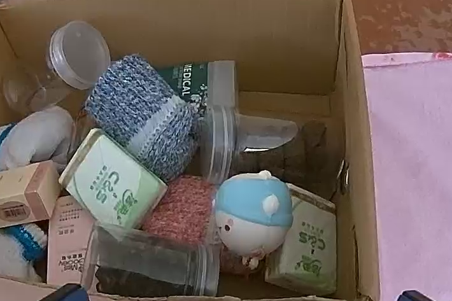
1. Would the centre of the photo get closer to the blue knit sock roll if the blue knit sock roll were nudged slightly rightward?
yes
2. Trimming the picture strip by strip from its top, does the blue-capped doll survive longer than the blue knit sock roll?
yes
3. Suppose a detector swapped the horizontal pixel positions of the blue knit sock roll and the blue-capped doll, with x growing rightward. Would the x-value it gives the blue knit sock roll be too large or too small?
too large
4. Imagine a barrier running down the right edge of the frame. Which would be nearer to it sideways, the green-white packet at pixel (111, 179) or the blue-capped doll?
the blue-capped doll
